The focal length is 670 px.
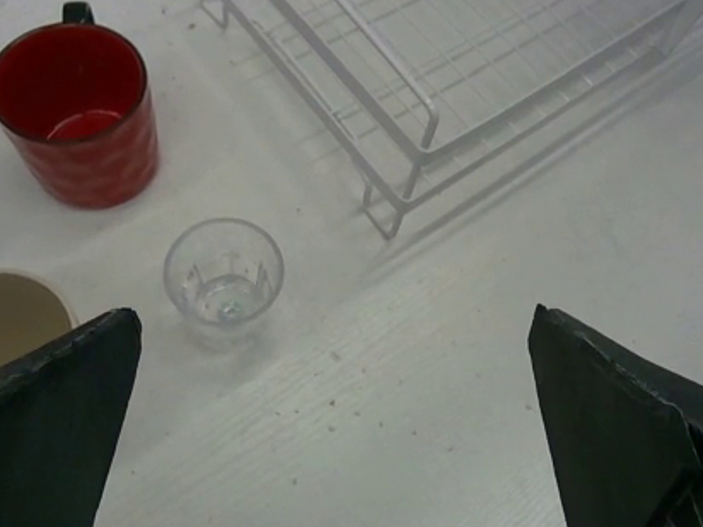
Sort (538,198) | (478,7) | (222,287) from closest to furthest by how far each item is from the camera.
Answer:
(222,287)
(538,198)
(478,7)

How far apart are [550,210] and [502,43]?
6.27 inches

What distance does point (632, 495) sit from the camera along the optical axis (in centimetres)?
9.9

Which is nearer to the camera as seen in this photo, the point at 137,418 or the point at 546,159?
the point at 137,418

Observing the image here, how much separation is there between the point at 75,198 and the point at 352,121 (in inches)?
7.85

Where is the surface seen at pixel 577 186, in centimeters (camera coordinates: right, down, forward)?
(17.0, -5.8, 49.4)

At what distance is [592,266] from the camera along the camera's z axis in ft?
1.531

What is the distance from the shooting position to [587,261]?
0.468 meters

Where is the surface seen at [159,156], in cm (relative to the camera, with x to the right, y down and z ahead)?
(-13.3, -7.5, 46.3)

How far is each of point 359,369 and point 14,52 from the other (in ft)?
0.911

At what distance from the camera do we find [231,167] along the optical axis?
0.465 meters

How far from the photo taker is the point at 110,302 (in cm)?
41.4

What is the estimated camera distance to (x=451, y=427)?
40.8 cm

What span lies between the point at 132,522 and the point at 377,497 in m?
0.136

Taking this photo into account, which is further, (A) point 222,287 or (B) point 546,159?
(B) point 546,159

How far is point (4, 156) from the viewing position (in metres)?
0.449

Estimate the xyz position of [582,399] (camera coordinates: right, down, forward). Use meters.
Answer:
(0.042, 0.024, 0.119)

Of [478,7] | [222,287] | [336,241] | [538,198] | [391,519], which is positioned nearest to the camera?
[391,519]

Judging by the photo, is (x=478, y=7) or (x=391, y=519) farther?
(x=478, y=7)

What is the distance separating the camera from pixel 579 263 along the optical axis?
1.531 ft

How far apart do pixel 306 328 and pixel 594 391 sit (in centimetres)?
31.8

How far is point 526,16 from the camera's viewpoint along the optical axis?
22.10 inches

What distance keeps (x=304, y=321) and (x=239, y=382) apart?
55mm
